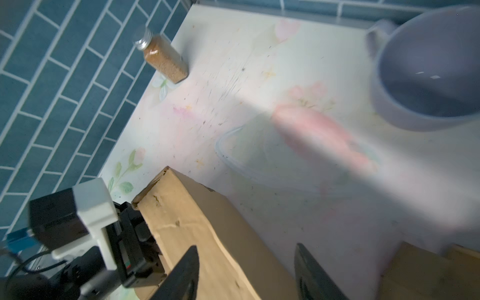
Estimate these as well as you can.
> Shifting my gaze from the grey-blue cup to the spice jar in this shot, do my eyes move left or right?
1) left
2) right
1
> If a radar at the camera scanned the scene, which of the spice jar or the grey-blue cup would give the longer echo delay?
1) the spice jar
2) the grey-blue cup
1
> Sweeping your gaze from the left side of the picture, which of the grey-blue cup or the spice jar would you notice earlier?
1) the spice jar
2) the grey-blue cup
1
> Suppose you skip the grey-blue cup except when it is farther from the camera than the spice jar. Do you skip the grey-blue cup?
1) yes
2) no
1
